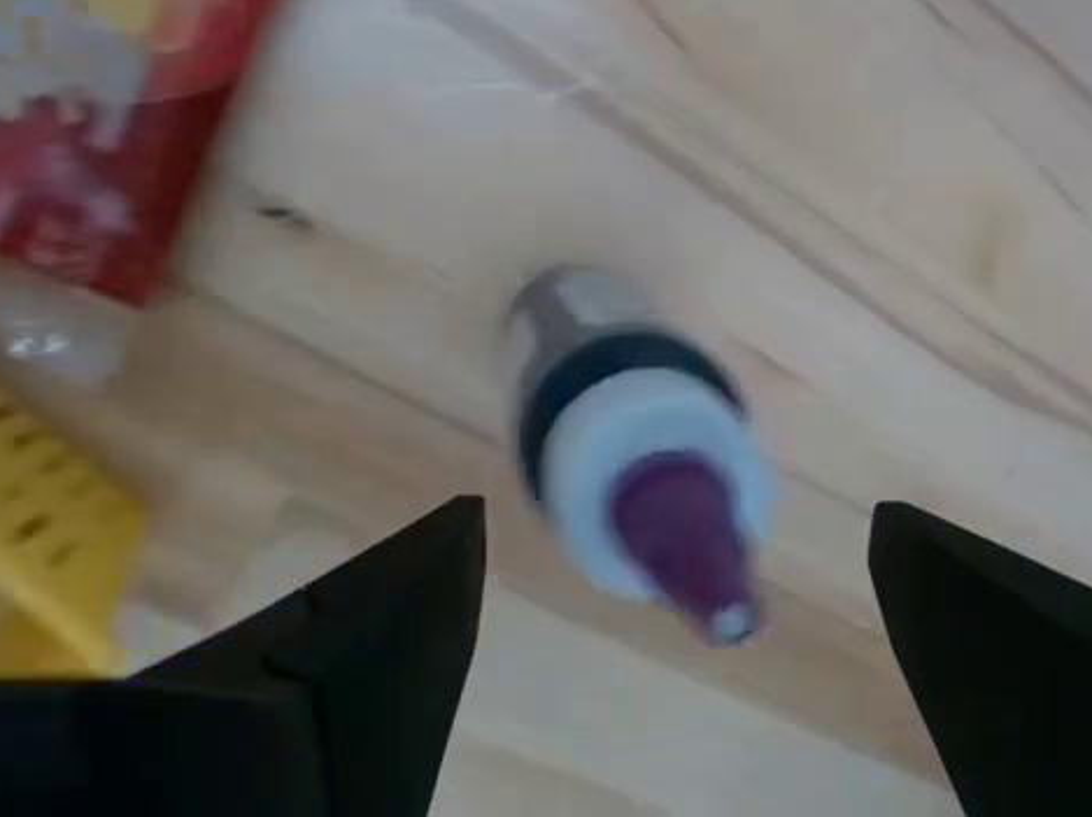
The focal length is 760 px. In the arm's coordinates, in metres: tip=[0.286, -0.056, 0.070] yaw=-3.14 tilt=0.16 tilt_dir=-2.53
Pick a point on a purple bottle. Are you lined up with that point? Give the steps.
Purple bottle: at (634, 455)
Spot straight below the gripper: (684, 528)
Error right in the picture ~ -0.010 m
Error up in the picture ~ 0.016 m
Picture right, in the arm's axes = (cos(yaw), sin(yaw)) = (cos(-3.14), sin(-3.14)) = (-1.000, -0.002)
Picture up, in the arm's axes = (-sin(yaw), cos(yaw)) = (0.002, -1.000)
Move = error right * picture right + error up * picture up = -0.010 * (-1.000, -0.002) + 0.016 * (0.002, -1.000) = (0.010, -0.016) m
Goal = tip + move = (0.286, -0.056) + (0.010, -0.016) = (0.296, -0.072) m
Distance to move = sqrt(0.010**2 + (-0.016)**2) = 0.019 m
Lined up (within 0.02 m)? 0.019 < 0.02, so yes
